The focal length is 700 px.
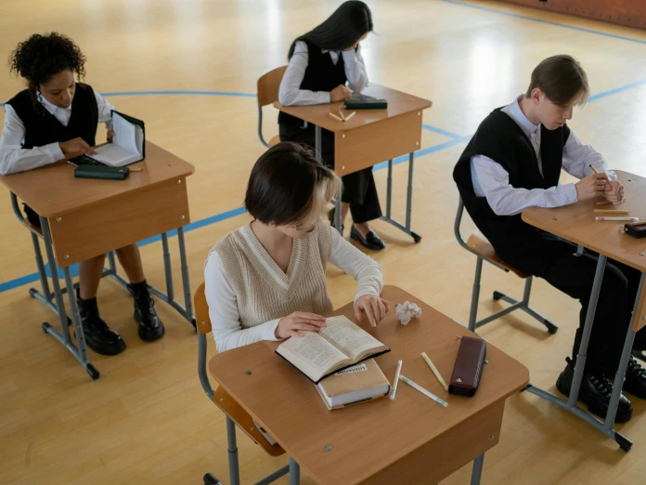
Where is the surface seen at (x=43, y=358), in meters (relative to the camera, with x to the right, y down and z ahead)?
(-1.22, 0.50, 3.05)

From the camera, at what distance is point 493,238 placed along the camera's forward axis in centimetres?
280

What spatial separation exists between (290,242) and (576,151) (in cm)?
153

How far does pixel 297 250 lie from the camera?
6.61 ft

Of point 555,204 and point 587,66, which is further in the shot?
point 587,66

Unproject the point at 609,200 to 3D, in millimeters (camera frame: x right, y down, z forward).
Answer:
(1048, -155, 2569)

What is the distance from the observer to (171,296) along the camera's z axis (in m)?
3.38

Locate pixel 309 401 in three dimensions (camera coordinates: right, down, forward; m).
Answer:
(-0.03, 0.37, 1.65)

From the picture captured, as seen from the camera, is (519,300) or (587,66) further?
(587,66)

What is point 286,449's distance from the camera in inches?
60.5

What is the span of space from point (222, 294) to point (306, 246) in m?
0.28

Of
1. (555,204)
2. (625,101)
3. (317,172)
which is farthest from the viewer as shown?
(625,101)

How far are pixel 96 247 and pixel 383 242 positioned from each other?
1716mm

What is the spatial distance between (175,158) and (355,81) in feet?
4.15

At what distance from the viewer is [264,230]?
77.6 inches

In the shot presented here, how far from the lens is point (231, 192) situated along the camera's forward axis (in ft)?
14.8

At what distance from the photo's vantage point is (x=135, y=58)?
7.42 m

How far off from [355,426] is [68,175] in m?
1.83

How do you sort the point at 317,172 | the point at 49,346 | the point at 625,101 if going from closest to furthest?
1. the point at 317,172
2. the point at 49,346
3. the point at 625,101

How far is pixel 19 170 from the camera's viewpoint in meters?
2.87

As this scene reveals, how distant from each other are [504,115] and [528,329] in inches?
42.2

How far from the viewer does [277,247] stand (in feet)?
6.54

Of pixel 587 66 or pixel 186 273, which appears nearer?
pixel 186 273
